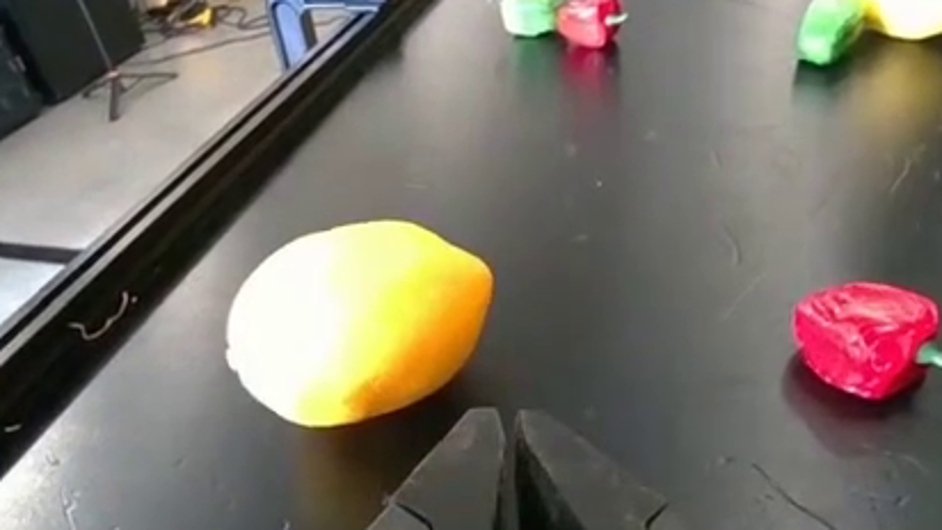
Q: Of the left or right border of the picture, which does the red pepper at column 865, row 325 sit away from?
A: left
Q: From the camera's view, the lemon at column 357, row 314 is on which side of the red pepper at column 865, row 325: right or left?
A: left
